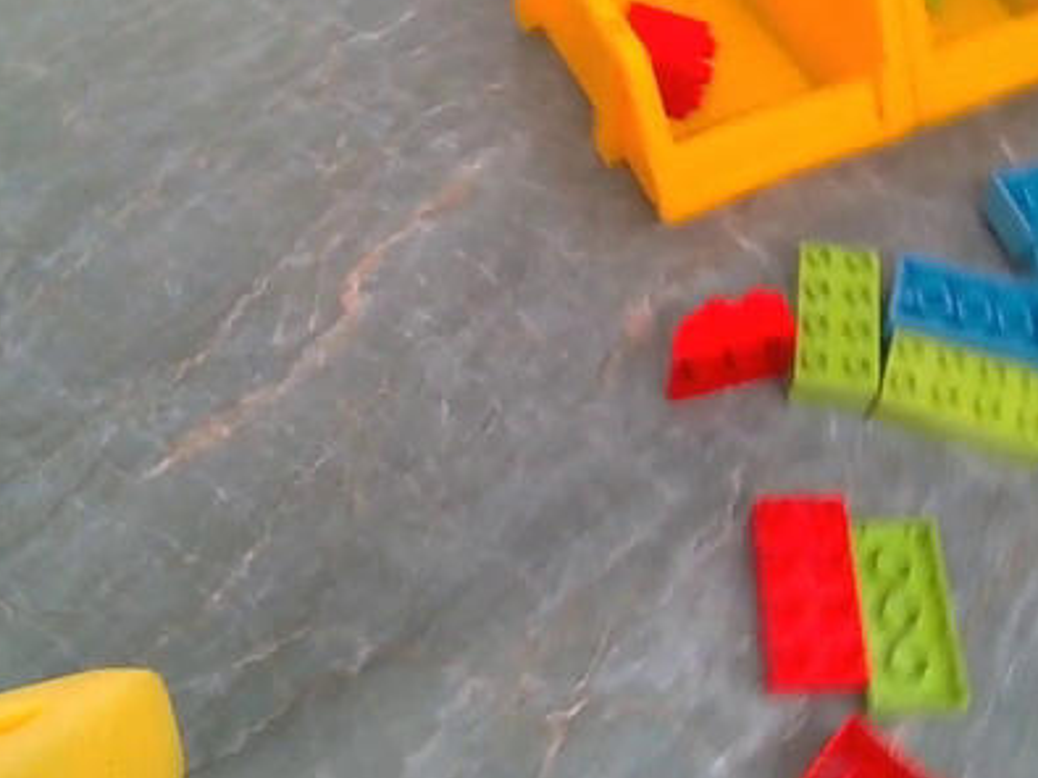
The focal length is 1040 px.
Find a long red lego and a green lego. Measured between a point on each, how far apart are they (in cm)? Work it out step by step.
Long red lego: at (805, 534), depth ≈ 34.8 cm
Green lego: at (915, 650), depth ≈ 34.0 cm
Offset across the image ≈ 5.1 cm
Depth offset = 34.8 − 34.0 = 0.8 cm
Distance = √(offset across the image² + depth offset²) = √(5.1² + 0.8²) = 5.2 cm
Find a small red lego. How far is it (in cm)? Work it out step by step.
Position in the image: (729, 343)
Opposite edges: (670, 356), (795, 326)
Apparent size = √((795 − 670)² + (356 − 326)²) = 129 px
Real size ≈ 4.8 cm
Depth = focal length × real size / apparent size = 1040 × 4.8 / 129 = 38.7 cm
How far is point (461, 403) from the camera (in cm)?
38.6
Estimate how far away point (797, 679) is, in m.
0.32
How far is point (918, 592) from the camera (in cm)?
35.2
